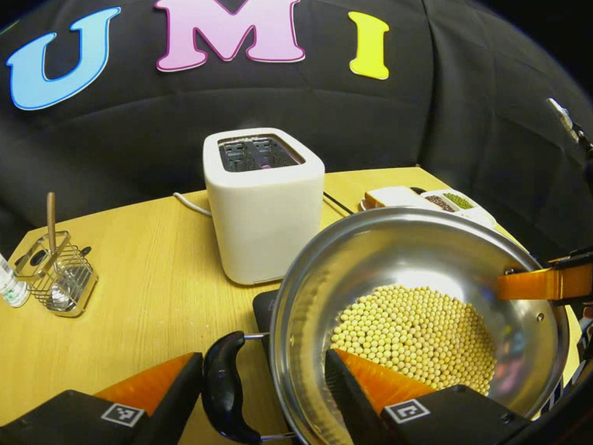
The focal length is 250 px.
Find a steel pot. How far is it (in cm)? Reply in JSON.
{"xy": [424, 269], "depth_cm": 22.4}
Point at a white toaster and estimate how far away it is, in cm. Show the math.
Location: (263, 203)
Endpoints: (211, 213), (324, 194)
Size in pixels = sqrt((324 - 211)**2 + (213 - 194)**2) = 115 px
True size ~ 11.6 cm
Depth = focal length * true size / size in pixels = 250 * 11.6 / 115 = 25.2 cm
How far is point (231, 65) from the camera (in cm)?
44.7
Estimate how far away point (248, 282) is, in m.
0.314
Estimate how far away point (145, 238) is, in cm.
41.5
